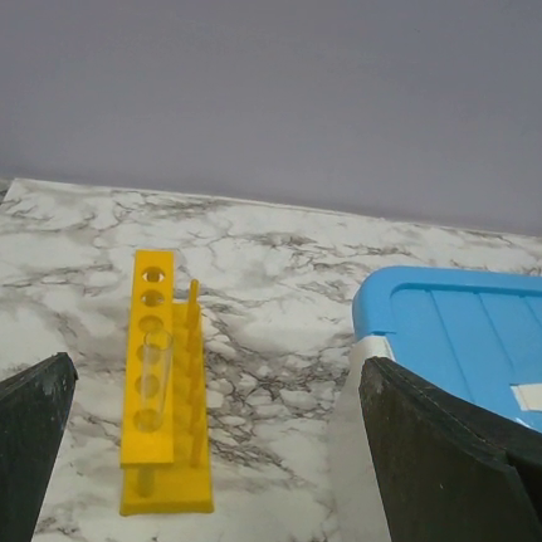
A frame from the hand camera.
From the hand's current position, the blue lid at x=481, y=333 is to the right.
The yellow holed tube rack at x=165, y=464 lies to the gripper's left.
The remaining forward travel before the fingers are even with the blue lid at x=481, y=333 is 0.137 m.
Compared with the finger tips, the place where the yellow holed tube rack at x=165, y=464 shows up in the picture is lower.
